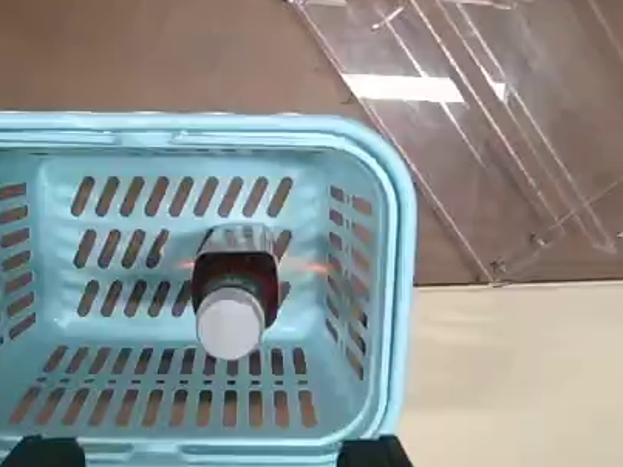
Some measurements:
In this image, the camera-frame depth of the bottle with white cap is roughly forty centimetres.
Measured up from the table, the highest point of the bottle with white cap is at twenty centimetres.
